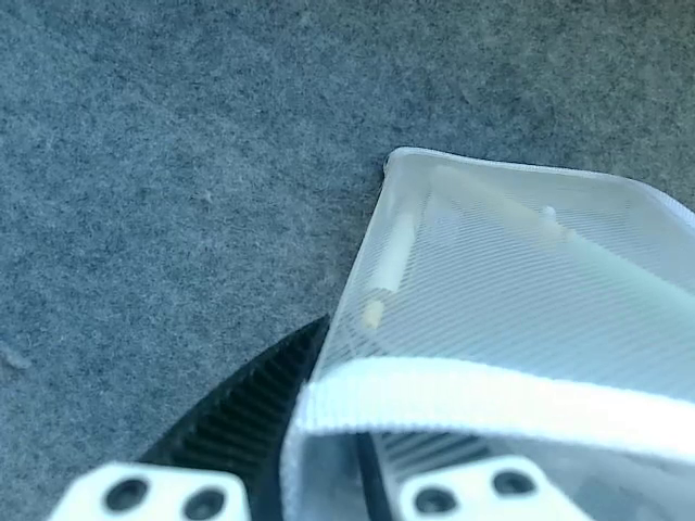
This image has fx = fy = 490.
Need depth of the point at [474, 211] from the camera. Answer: Around 24.4 cm.
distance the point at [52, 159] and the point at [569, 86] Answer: I'd say 27.4 cm.
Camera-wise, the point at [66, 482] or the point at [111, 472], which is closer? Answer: It looks like the point at [111, 472] is nearer.
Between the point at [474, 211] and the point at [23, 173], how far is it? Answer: 22.8 cm
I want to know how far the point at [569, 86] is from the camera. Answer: Somewhere near 26.7 cm.
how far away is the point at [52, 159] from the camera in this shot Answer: It's about 25.1 cm away.
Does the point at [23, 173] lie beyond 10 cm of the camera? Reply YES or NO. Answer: YES
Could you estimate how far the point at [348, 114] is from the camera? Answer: Roughly 26.0 cm.
